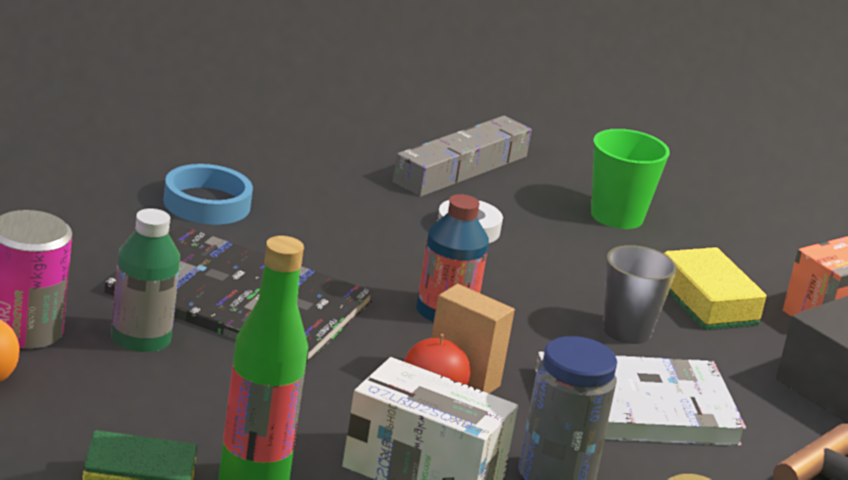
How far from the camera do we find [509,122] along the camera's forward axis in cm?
263.5

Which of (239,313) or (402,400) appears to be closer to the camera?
(402,400)

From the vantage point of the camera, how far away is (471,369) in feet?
7.05

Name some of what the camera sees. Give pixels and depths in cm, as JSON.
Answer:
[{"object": "bottle", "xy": [267, 374], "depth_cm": 189.2}]

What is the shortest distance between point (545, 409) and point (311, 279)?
38.1 cm

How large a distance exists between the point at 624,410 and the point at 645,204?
1.403 feet

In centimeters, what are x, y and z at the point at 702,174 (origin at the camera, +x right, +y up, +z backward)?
(32.3, 7.6, -267.3)

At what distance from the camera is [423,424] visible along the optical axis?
1962 millimetres

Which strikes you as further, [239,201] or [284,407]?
[239,201]

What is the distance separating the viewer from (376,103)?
2.72m

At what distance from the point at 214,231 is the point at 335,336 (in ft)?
0.74

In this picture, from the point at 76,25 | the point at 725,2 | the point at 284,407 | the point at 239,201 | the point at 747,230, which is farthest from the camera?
the point at 725,2

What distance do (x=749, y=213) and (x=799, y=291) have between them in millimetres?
240

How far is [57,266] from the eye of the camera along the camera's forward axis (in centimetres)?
208.2

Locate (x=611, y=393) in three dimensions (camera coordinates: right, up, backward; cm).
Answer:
(16.2, -13.2, -198.9)

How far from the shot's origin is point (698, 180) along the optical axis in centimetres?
265.7

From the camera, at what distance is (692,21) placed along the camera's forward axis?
3109mm

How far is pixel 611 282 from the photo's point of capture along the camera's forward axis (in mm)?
2267
